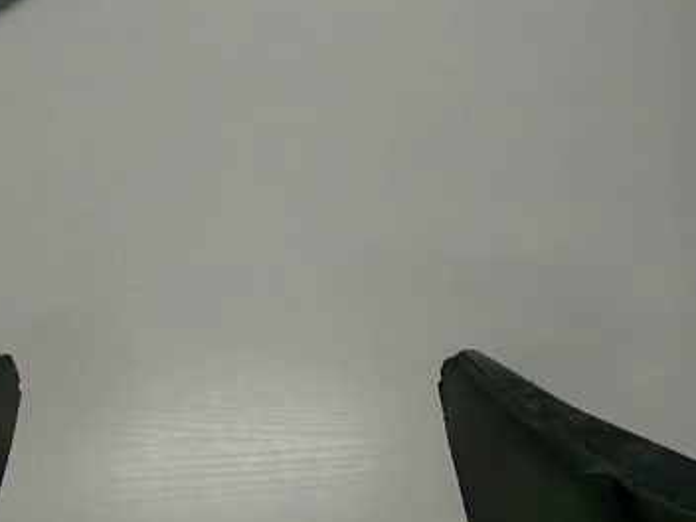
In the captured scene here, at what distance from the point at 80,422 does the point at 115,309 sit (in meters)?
0.057

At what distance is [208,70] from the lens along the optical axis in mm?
438

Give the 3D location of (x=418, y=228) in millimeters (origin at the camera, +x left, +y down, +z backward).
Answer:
(-41, -20, -480)

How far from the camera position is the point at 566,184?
1.871ft

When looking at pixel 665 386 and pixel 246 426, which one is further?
pixel 665 386

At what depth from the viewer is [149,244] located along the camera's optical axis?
0.385 meters

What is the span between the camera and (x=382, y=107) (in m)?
0.496

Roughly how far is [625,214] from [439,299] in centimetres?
20.4

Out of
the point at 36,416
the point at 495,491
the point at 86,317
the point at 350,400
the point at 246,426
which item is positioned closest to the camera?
the point at 495,491

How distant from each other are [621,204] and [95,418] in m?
0.422

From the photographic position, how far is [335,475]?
15.71 inches

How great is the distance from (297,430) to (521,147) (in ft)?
0.895

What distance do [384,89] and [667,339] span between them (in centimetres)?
27.3

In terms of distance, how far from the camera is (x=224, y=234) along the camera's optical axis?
409 mm

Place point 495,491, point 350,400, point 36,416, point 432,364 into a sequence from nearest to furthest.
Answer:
point 495,491, point 36,416, point 350,400, point 432,364

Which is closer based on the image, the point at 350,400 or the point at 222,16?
the point at 350,400

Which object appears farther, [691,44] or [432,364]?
[691,44]

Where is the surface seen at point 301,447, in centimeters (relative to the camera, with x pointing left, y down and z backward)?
(2.4, 9.5, -39.3)

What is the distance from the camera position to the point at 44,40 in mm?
389

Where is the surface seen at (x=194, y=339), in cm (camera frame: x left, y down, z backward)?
(7.7, 3.9, -38.1)

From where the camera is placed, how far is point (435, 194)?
0.496 metres

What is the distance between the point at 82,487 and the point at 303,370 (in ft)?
0.422

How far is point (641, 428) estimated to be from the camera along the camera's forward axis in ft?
1.749
